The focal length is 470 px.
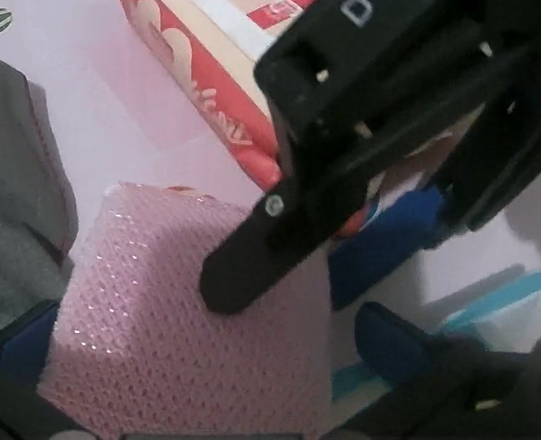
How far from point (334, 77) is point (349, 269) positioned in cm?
9.8

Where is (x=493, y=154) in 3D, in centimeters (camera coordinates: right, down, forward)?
(6.8, -1.9, 12.9)

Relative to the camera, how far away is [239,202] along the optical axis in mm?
193

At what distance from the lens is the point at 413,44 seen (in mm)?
72

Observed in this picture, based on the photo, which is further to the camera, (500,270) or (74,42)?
(74,42)

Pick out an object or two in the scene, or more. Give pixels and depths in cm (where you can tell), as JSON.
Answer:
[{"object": "blue-and-white packet", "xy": [488, 303], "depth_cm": 15.3}, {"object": "pink mesh sponge", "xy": [169, 308]}]

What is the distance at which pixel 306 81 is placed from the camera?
77 millimetres

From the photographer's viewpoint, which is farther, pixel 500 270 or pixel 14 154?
pixel 500 270

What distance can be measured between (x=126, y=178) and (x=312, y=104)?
13.5 centimetres

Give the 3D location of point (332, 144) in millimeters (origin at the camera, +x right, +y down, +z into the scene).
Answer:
(12, -14, 86)

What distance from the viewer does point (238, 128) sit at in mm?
172

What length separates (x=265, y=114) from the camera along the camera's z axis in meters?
0.160

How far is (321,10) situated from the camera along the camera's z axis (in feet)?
0.239

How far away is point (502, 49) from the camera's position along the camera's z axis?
0.078 metres

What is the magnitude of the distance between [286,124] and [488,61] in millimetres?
42

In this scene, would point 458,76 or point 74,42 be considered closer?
point 458,76

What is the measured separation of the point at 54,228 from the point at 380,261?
0.399 ft

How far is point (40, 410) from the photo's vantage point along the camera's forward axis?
6.5 cm
